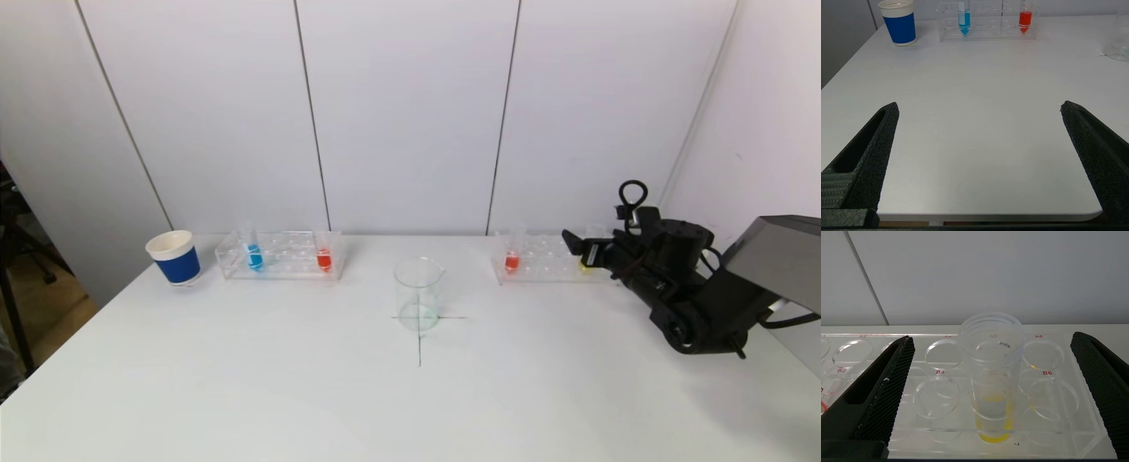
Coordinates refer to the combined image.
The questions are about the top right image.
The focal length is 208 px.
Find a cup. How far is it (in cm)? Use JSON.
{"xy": [899, 21], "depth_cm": 46.7}
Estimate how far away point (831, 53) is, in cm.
81.8
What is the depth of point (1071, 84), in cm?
36.4
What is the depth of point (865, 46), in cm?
52.4
